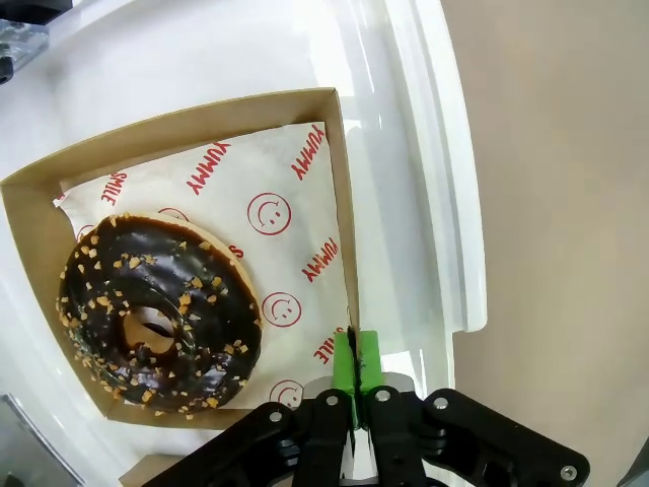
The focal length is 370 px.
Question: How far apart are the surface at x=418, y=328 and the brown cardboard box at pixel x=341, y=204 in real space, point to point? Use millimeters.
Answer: Just about 71 millimeters.

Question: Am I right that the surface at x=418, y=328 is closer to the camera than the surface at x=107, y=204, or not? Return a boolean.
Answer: False

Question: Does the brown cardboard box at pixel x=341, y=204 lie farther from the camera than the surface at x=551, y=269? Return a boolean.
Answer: False

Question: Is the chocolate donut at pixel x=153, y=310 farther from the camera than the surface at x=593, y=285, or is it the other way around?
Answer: The surface at x=593, y=285 is more distant.

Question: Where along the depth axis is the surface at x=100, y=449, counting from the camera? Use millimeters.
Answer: I'd estimate 207 millimeters.

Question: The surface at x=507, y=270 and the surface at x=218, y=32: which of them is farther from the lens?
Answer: The surface at x=507, y=270 is further.

